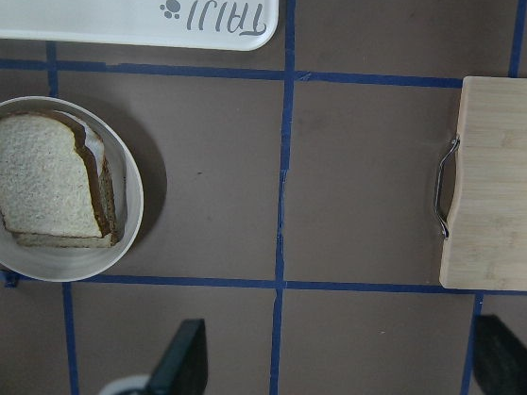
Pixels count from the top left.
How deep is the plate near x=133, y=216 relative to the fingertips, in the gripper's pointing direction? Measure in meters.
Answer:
0.313 m
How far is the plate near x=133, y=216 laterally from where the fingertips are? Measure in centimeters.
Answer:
left by 19.8 cm
